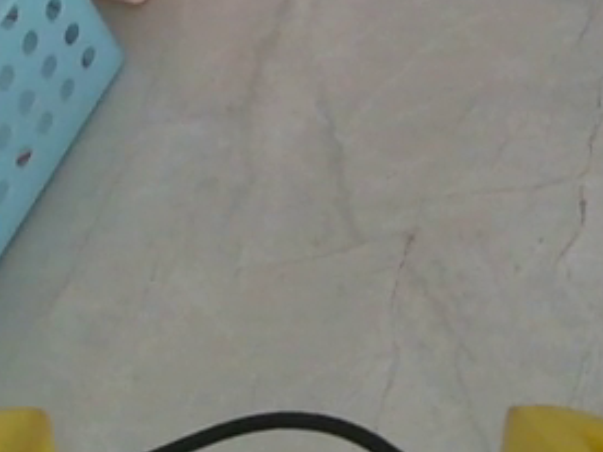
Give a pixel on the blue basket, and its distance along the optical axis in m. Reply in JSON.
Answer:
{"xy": [20, 105], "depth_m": 0.285}

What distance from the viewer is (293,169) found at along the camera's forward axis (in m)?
0.299

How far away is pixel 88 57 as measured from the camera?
0.309 metres

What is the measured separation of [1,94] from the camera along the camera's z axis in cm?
27.4

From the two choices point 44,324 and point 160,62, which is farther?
point 160,62

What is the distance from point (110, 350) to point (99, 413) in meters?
0.020

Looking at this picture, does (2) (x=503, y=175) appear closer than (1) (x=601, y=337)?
No

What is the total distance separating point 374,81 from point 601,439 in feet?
0.760

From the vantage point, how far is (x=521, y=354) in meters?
0.258

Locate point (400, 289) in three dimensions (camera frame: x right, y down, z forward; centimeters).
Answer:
(3.1, 1.9, 27.4)

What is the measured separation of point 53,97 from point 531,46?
169 mm

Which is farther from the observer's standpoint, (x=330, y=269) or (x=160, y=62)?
(x=160, y=62)

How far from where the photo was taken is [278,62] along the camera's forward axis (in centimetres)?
31.8

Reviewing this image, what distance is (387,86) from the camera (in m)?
0.303

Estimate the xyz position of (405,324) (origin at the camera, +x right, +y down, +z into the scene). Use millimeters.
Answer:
(32, 29, 270)

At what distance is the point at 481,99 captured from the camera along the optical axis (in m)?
0.292

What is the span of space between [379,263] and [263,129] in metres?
0.067

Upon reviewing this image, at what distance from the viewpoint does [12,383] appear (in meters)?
0.292

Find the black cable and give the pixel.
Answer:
[304,426]
